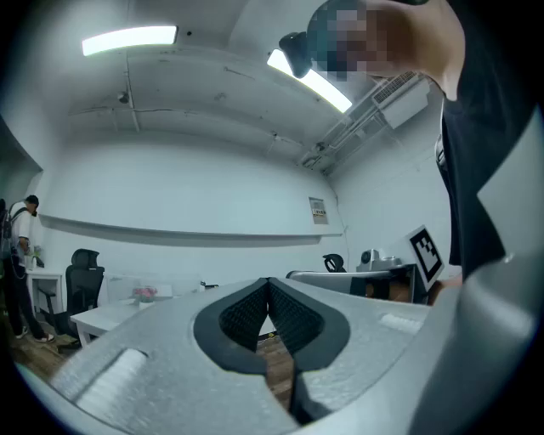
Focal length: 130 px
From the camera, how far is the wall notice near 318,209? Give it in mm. Around 2368 millimeters.
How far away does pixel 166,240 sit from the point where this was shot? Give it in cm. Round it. 129 centimeters, roughly.
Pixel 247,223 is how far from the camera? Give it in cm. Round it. Pixel 247,223 sits about 167 centimeters away.
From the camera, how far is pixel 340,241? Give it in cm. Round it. 257 centimeters, roughly.
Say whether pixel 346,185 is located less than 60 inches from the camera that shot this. no
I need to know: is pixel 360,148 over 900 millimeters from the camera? yes
